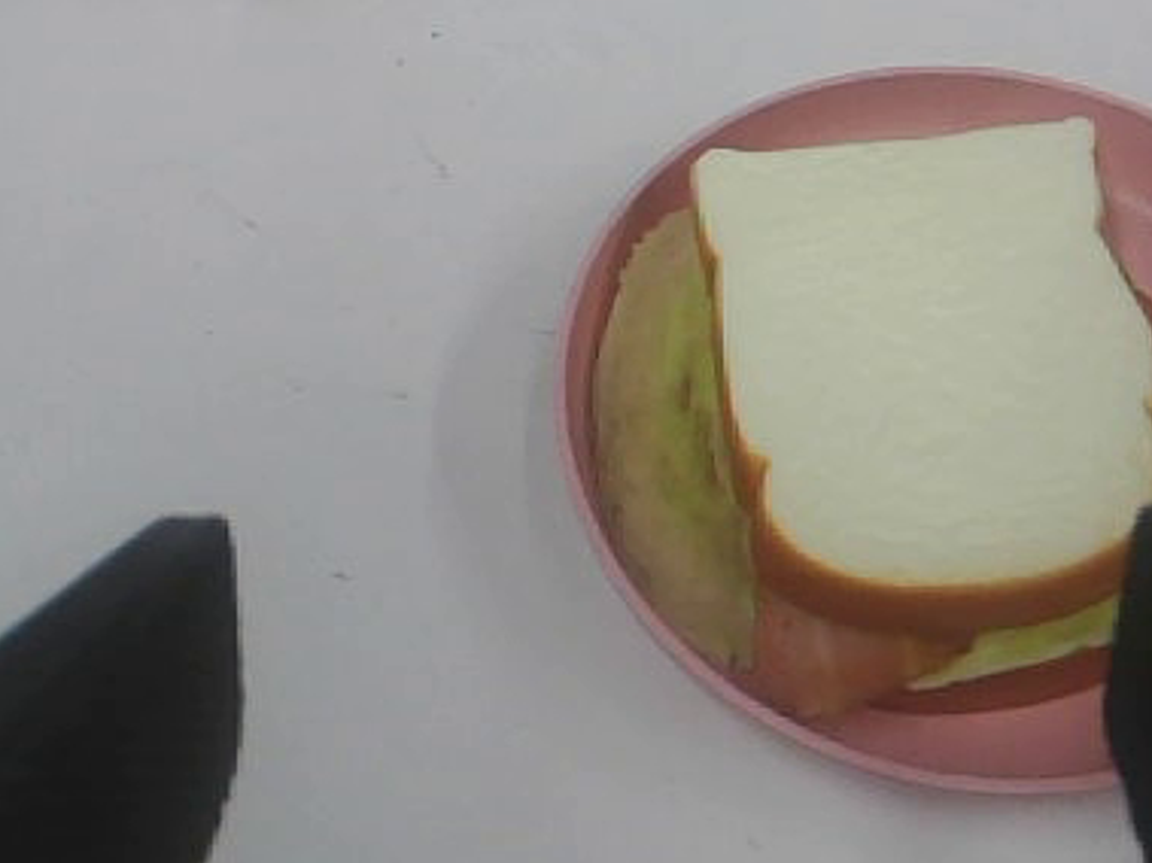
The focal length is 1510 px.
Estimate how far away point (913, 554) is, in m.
0.329
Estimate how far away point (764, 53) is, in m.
0.503
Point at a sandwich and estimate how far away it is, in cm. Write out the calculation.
Location: (895, 405)
Edges: (760, 153), (1029, 685)
Size in the image = sqrt((1029 - 760)^2 + (685 - 153)^2) = 596 px
True size: about 14.7 cm
Depth = focal length * true size / size in the image = 1510 * 14.7 / 596 = 37.2 cm
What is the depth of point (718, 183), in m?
0.399
